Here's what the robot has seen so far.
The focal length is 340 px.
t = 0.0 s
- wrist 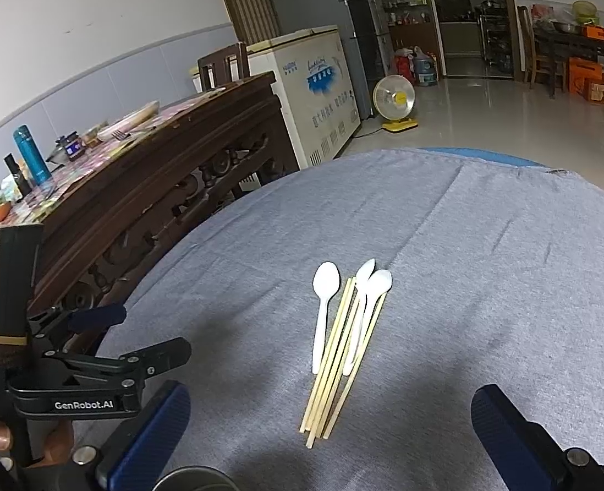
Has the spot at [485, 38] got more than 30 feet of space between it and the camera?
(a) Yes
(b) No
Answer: b
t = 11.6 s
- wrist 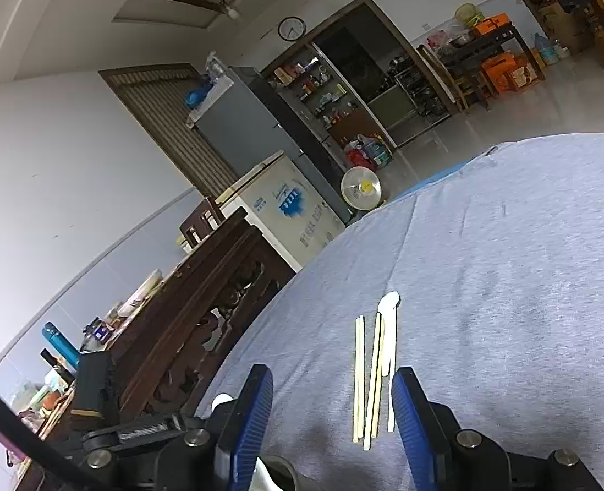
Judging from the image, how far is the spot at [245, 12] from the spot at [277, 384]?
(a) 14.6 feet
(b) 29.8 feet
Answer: a
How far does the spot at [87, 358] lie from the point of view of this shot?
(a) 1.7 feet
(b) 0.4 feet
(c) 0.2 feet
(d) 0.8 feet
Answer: d
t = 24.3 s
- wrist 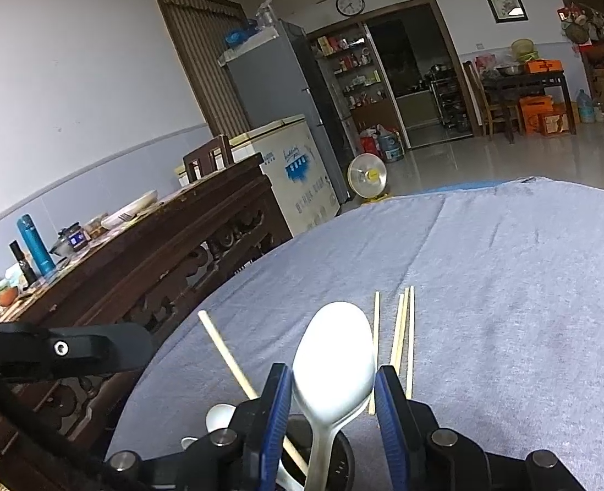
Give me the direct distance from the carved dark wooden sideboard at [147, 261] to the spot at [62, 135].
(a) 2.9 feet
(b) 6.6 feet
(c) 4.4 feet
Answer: c
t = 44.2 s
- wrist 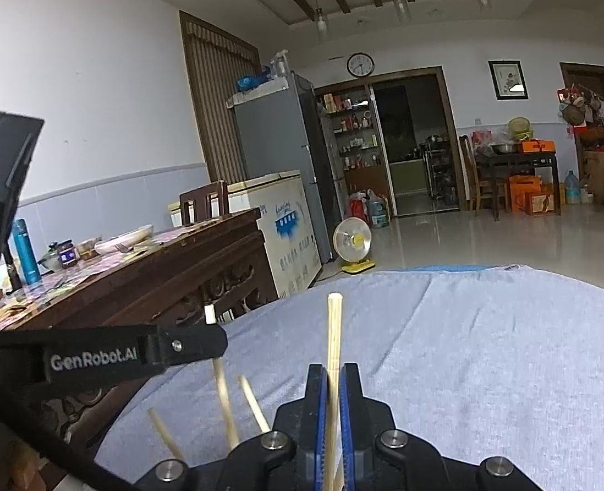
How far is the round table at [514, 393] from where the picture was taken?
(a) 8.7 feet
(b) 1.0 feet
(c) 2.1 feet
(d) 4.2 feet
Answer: b
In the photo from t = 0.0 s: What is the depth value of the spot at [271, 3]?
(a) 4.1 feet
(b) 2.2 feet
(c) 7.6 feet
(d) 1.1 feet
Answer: c
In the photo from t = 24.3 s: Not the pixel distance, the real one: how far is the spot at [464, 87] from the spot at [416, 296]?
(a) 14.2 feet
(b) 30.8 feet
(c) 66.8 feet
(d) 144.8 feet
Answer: a
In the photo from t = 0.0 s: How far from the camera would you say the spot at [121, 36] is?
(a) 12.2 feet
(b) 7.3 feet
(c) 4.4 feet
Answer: c
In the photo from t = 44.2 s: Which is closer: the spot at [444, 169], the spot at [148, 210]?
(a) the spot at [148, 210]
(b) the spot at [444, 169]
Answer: a
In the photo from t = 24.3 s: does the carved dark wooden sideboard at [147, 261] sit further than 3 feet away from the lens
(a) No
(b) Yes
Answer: a
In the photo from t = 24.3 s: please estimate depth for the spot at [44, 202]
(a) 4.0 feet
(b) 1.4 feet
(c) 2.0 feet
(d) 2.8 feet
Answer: a
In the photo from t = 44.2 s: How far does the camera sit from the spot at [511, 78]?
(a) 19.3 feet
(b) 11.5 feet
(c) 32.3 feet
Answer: b
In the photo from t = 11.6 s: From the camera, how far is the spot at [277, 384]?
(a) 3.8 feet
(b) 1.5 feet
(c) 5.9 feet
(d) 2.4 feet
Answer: b
